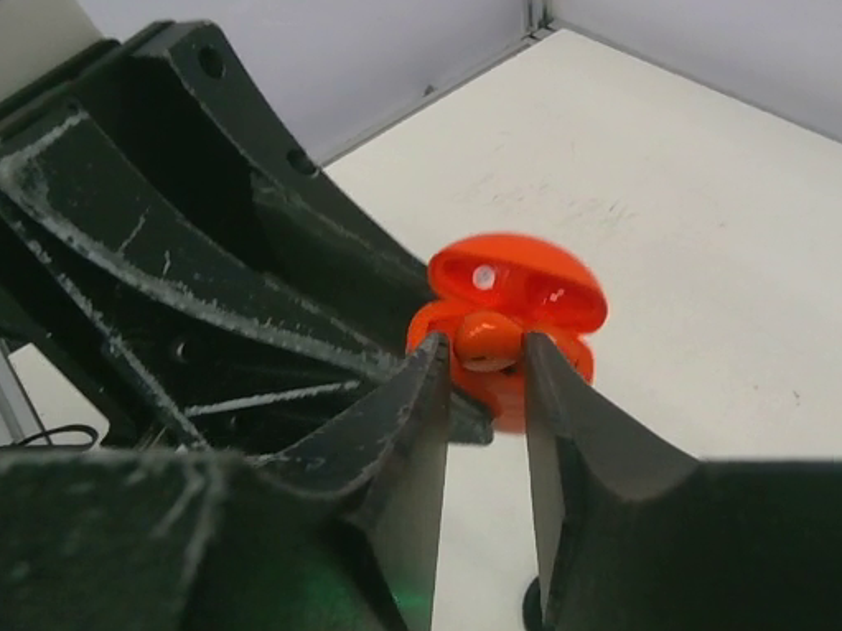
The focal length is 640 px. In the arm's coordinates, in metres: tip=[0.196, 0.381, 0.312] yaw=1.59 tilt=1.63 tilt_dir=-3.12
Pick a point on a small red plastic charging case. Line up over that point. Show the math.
Small red plastic charging case: pixel (503, 287)
Going straight down, the gripper lands at: (490, 368)
Offset right in the picture ≈ 0.003 m
Offset up in the picture ≈ 0.021 m
Picture right, in the arm's axes = (cos(yaw), sin(yaw)) = (cos(1.59), sin(1.59)) = (-0.019, 1.000)
Picture up, in the arm's axes = (-sin(yaw), cos(yaw)) = (-1.000, -0.019)
Move = offset right × picture right + offset up × picture up = 0.003 × (-0.019, 1.000) + 0.021 × (-1.000, -0.019) = (-0.021, 0.003) m
New position = tip + move = (0.196, 0.381) + (-0.021, 0.003) = (0.175, 0.384) m
Distance to move = √((-0.021)² + 0.003²) = 0.021 m
Already lined up (within 0.02 m)? 0.021 ≥ 0.02, so no
